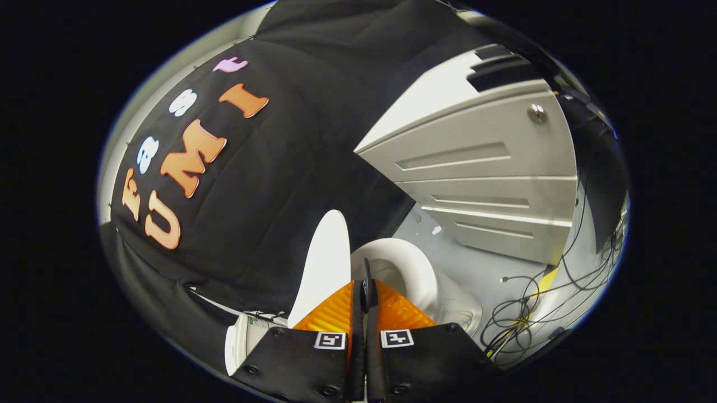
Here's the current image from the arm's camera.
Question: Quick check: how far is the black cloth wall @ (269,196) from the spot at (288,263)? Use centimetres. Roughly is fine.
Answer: Estimated: 51 cm.

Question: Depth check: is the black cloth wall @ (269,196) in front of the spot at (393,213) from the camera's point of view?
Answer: yes

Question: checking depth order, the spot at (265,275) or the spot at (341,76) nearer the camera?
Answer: The spot at (341,76) is nearer.

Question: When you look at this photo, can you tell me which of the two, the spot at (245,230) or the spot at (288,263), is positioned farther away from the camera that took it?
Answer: The spot at (288,263) is more distant.

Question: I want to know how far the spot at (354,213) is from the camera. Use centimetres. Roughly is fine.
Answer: 117 cm or so.

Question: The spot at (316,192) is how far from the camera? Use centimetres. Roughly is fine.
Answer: Depth: 103 cm.

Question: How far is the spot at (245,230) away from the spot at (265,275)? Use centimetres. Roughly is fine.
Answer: approx 40 cm

